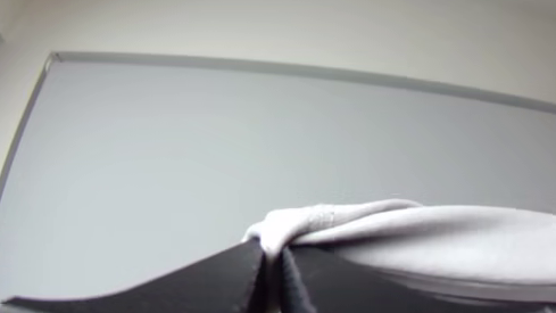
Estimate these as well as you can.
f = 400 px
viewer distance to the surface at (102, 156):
82 centimetres
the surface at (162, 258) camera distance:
73 centimetres
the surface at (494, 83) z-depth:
92 centimetres
